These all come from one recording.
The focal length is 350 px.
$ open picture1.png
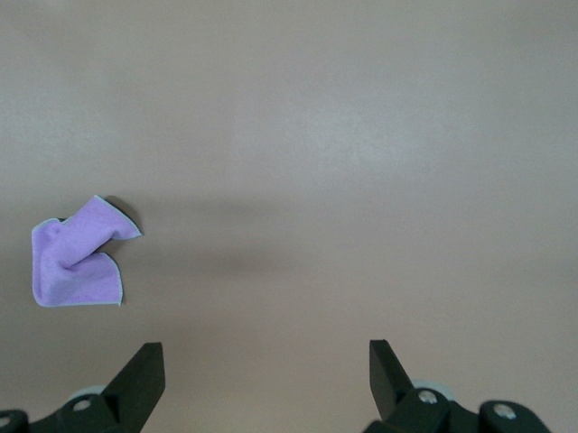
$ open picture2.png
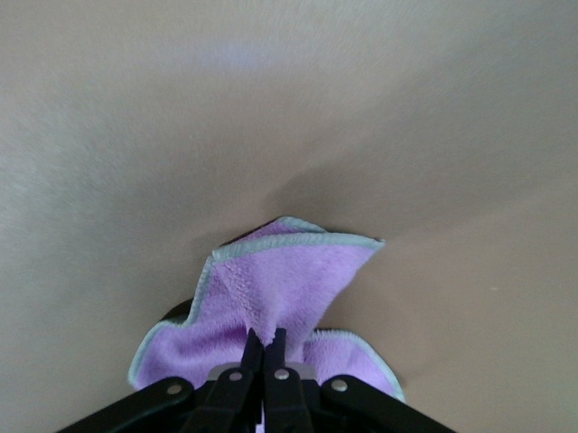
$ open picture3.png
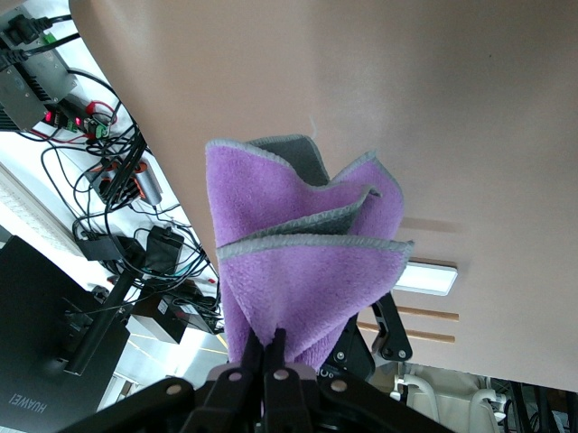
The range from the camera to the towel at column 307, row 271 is 0.151 metres.
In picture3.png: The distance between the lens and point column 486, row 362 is 1.037 metres.
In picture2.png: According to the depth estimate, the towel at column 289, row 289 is 0.164 metres from the camera.
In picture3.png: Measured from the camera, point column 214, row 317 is 1.115 metres away.
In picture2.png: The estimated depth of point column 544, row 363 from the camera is 0.256 metres.
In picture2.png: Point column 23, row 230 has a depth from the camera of 0.179 metres.
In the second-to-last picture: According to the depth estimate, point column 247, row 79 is 0.157 metres from the camera.
